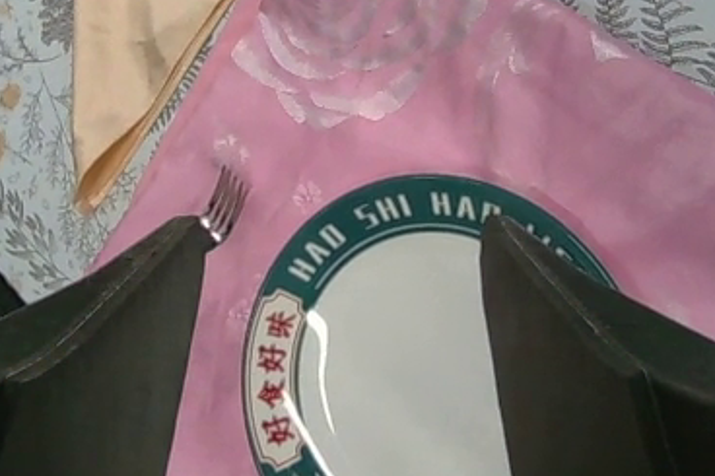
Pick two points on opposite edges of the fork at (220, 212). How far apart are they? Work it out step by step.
Actual size ≈ 3.9 cm
Edges: (210, 237), (237, 177)
Size in the image = √((237 - 210)² + (237 - 177)²) = 66 px
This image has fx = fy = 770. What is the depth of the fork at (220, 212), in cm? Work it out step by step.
Depth = focal length × actual size / size in the image = 770 × 3.9 / 66 = 45.5 cm
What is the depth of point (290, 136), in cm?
41.6
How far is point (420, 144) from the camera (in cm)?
37.8
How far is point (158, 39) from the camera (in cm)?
47.9
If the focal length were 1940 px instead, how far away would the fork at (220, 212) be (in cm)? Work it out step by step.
Depth = focal length × actual size / size in the image = 1940 × 3.9 / 66 = 114.6 cm
